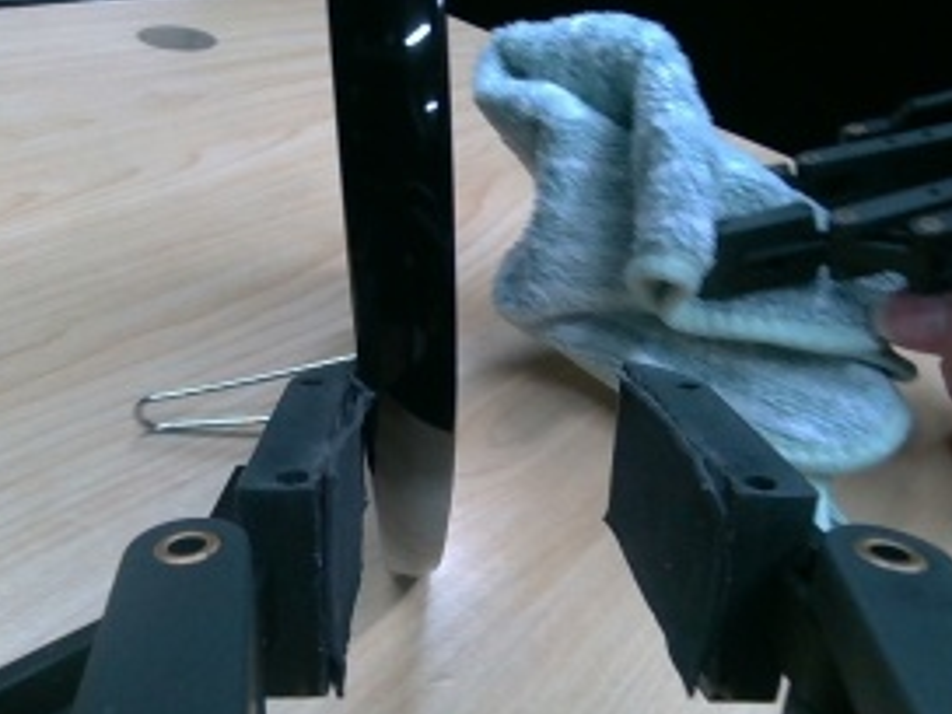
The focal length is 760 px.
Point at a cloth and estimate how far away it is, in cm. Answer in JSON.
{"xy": [589, 99], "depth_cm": 23.6}
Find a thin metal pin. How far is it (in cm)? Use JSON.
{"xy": [197, 425], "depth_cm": 23.6}
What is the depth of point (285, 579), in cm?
7.6
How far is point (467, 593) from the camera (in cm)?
20.5
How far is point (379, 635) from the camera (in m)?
0.19
